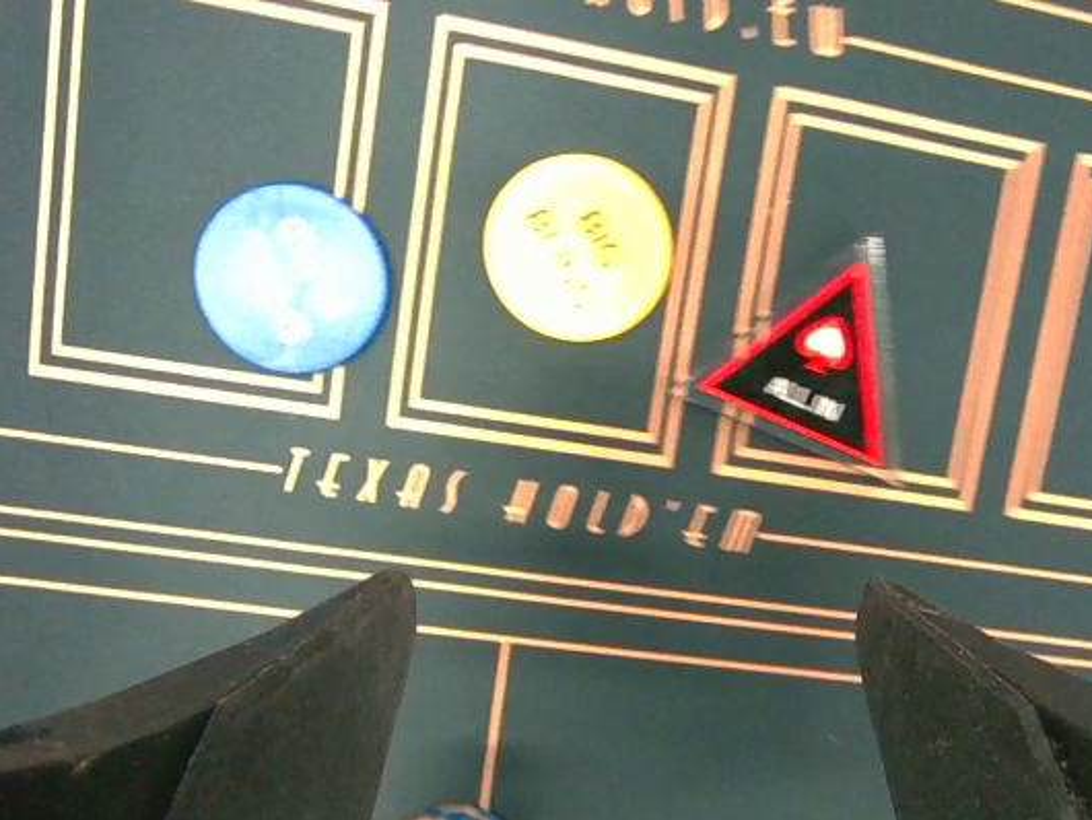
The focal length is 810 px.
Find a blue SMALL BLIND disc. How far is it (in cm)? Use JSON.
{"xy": [291, 272], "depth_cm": 21.0}
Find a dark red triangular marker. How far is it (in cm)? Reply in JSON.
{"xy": [808, 376], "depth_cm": 22.4}
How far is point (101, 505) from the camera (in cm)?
21.4
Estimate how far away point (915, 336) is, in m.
0.23
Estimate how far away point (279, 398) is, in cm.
21.6
